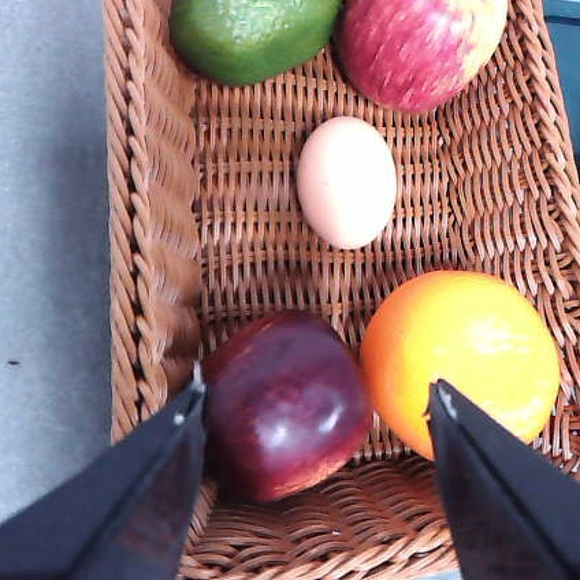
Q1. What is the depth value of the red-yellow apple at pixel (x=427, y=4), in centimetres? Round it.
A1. 26 centimetres

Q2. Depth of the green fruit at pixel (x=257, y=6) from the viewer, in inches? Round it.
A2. 10 inches

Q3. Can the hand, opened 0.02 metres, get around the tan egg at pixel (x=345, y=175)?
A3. No

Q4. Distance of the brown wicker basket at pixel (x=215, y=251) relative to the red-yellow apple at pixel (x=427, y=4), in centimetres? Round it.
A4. 14 centimetres

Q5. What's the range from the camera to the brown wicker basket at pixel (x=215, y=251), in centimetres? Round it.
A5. 27 centimetres

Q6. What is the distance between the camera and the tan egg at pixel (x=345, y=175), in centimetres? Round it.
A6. 26 centimetres

